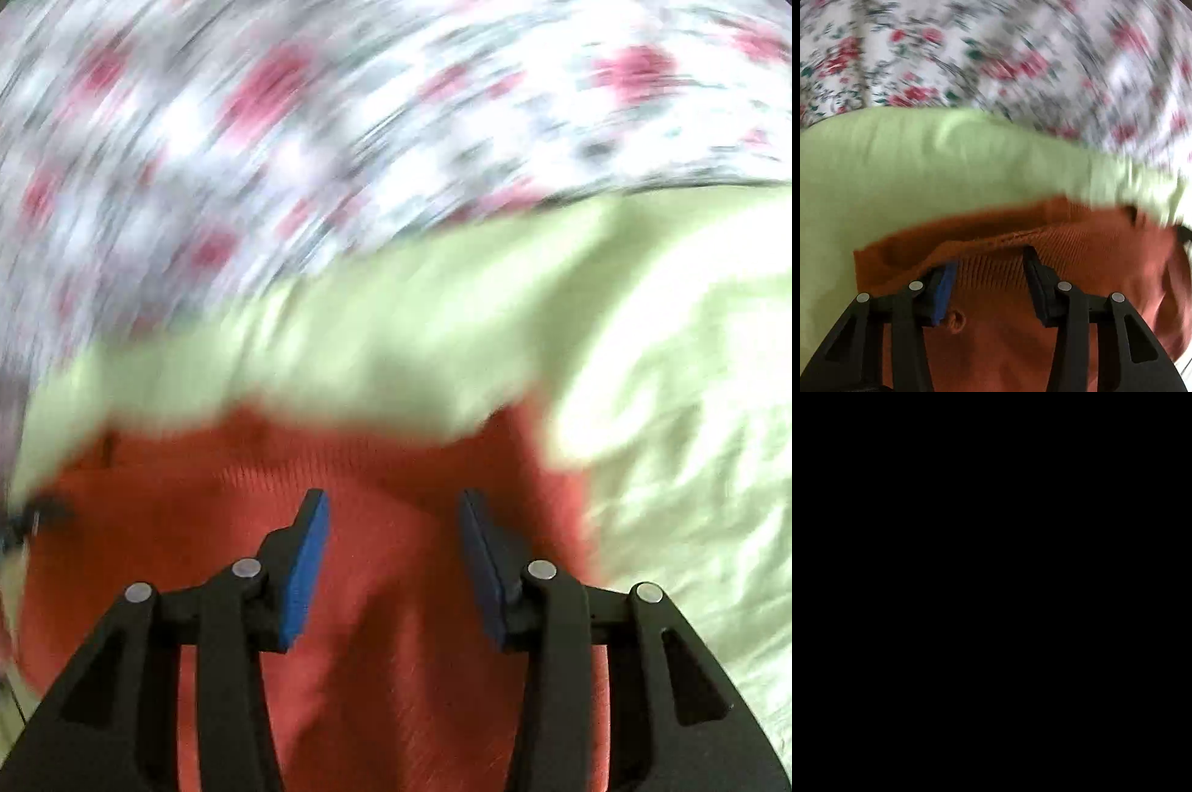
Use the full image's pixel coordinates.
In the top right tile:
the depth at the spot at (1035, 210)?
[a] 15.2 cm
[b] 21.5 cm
a
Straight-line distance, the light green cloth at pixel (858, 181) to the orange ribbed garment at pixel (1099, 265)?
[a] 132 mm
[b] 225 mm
b
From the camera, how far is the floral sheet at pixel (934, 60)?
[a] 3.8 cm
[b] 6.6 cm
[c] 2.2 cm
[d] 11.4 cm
d
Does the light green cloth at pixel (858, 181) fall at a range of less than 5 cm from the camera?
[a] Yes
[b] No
b
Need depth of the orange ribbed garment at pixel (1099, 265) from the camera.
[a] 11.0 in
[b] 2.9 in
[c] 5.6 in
c
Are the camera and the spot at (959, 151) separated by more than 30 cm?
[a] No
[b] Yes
a
